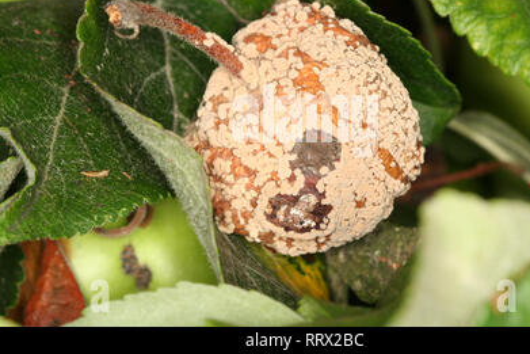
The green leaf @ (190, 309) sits 18.5 cm from the camera.
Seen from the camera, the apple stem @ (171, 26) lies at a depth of 19.4 cm.
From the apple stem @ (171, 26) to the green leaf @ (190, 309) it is 5.2 cm.
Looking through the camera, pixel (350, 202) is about 19.5 cm away.
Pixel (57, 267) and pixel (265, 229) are 4.6 cm apart.
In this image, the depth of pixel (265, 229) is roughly 19.7 cm.
